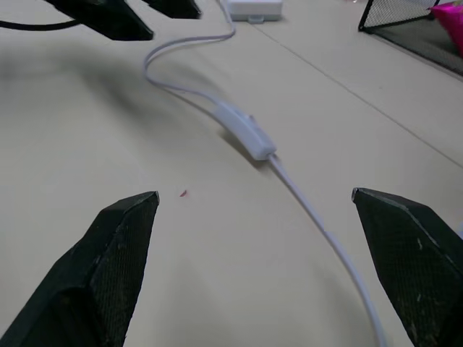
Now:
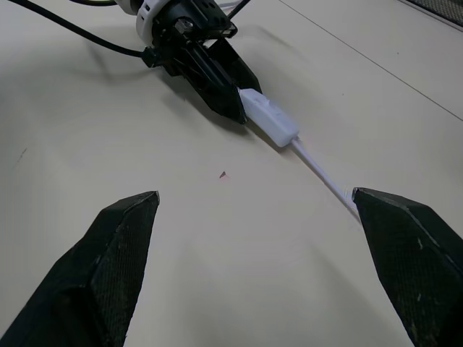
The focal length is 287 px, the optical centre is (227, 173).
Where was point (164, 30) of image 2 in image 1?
moved
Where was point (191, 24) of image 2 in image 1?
moved
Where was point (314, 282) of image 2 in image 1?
[268, 320]
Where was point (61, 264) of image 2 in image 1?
on the gripper
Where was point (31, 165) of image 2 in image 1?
out of view
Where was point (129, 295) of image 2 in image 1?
on the gripper
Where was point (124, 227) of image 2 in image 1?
on the gripper
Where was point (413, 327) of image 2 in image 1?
on the gripper
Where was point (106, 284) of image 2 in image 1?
on the gripper
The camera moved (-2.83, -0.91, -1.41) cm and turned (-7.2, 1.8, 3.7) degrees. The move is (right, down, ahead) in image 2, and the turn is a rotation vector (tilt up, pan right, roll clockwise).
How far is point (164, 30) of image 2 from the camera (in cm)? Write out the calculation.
Same point in image 1: it moved, so can't triangulate
Depth ≈ 21.8 cm
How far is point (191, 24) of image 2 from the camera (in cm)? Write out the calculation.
Same point in image 1: it moved, so can't triangulate
Depth ≈ 21.0 cm
